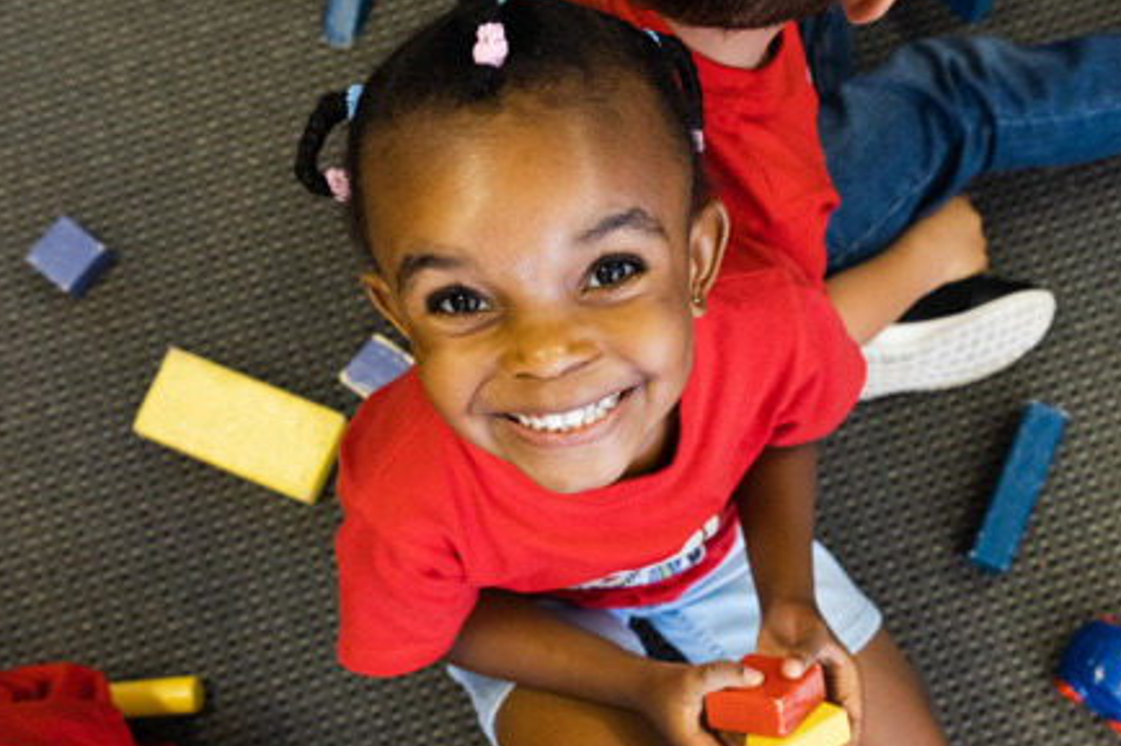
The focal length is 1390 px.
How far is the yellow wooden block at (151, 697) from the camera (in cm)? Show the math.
Opposite edges: (112, 700), (205, 694)
Real size ≈ 7.2 cm
Size in pixels = √((205 - 112)² + (700 - 694)²) = 93 px
Depth = focal length · real size / size in pixels = 1390 · 7.2 / 93 = 107.6 cm
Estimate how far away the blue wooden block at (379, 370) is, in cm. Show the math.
Opposite edges: (396, 343), (353, 395)
Real size ≈ 5.3 cm
Size in pixels = √((396 - 353)² + (395 - 343)²) = 67 px
Depth = focal length · real size / size in pixels = 1390 · 5.3 / 67 = 110.0 cm
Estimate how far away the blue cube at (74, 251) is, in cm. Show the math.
Opposite edges: (40, 233), (98, 279)
Real size ≈ 5.9 cm
Size in pixels = √((98 - 40)² + (279 - 233)²) = 74 px
Depth = focal length · real size / size in pixels = 1390 · 5.9 / 74 = 110.8 cm
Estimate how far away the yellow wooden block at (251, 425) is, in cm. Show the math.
Opposite edges: (148, 387), (333, 464)
Real size ≈ 15.8 cm
Size in pixels = √((333 - 148)² + (464 - 387)²) = 200 px
Depth = focal length · real size / size in pixels = 1390 · 15.8 / 200 = 109.8 cm
